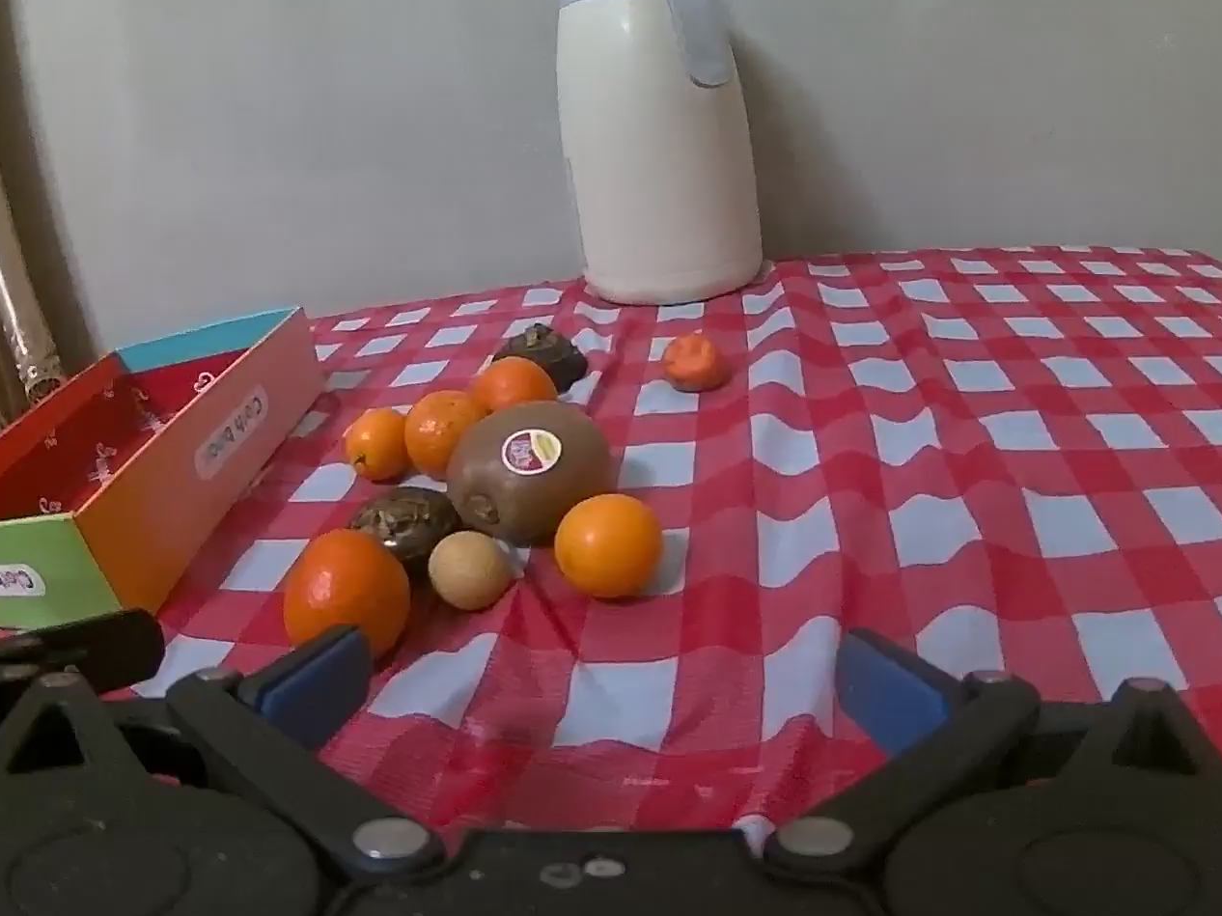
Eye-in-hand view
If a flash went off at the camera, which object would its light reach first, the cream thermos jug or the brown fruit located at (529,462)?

The brown fruit.

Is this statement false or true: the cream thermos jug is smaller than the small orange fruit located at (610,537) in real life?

False.

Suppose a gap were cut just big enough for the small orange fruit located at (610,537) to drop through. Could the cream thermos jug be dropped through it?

No.

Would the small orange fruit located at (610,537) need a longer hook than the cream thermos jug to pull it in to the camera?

No.

